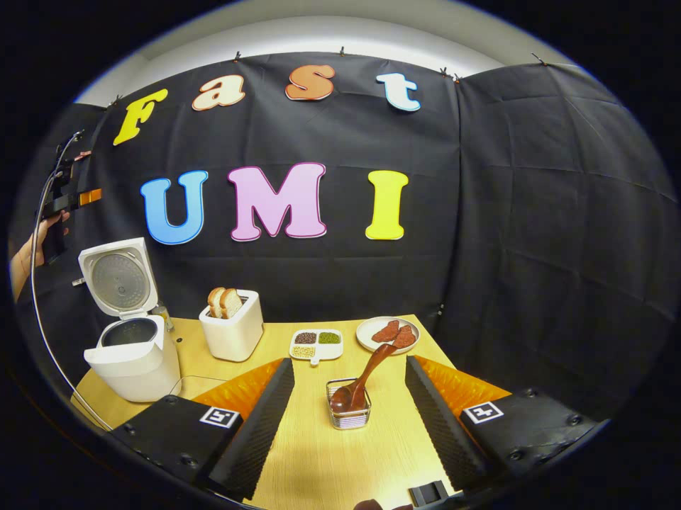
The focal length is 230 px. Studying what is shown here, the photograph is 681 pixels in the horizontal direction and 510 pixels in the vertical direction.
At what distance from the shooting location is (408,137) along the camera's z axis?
802 millimetres

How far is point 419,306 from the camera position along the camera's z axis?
3.209 feet

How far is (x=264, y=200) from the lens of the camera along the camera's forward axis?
78.3cm

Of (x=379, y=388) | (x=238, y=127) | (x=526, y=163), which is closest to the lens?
(x=379, y=388)

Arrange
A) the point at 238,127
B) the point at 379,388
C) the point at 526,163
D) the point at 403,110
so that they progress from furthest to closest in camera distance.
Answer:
the point at 403,110 → the point at 238,127 → the point at 526,163 → the point at 379,388

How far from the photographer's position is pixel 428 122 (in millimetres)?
797

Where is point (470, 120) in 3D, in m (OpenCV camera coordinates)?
(0.603, -0.726, 0.754)

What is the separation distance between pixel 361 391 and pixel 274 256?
2.076 feet

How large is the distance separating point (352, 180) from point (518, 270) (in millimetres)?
736

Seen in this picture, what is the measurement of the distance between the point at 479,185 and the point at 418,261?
1.549 feet

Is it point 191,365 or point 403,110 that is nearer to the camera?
point 191,365

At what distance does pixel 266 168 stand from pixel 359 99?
515 millimetres

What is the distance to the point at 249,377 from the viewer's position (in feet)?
0.35

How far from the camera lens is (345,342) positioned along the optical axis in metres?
0.67

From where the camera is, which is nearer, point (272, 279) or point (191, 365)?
point (191, 365)

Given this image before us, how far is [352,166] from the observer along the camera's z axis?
0.80 m

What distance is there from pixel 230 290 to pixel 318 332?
1.052ft

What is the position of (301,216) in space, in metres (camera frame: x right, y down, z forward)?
(-0.145, -0.161, 0.819)

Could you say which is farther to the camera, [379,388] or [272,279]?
[272,279]

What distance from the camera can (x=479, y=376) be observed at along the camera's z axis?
0.73 meters

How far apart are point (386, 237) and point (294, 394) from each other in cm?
70.1

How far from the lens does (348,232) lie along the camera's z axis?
0.86 meters

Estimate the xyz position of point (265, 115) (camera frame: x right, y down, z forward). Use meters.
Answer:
(-0.296, -0.619, 0.694)
